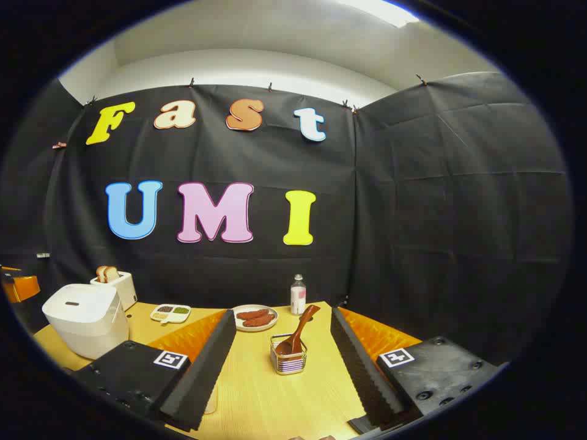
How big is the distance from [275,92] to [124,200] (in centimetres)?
118.6

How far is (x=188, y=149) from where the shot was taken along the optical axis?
2.749ft

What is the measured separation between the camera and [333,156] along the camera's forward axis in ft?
3.900

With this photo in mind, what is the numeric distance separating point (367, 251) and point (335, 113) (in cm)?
112.7

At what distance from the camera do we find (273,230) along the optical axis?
99.4 cm

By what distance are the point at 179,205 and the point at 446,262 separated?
49.16 inches

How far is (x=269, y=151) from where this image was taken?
1.018 m

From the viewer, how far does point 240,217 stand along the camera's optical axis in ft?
3.038

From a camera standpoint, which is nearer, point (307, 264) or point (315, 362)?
point (315, 362)

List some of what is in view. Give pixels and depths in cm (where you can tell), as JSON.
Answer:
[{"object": "small bottle", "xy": [297, 295], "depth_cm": 74.0}, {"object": "wooden table", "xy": [264, 398]}, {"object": "rice cooker", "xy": [84, 318]}, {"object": "holder", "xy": [288, 361], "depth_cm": 33.9}]

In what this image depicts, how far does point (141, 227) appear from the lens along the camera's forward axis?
72.5 cm

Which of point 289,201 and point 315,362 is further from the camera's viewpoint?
point 289,201

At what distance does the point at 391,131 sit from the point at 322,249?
2.995 feet

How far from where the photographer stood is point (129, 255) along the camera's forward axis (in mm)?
687

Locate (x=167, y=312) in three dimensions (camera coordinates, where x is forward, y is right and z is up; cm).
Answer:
(59.2, -50.8, -42.8)

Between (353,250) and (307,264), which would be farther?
(353,250)

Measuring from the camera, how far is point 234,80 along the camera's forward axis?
949 millimetres

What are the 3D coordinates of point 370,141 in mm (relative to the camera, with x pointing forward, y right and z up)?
(1132, 513, 589)
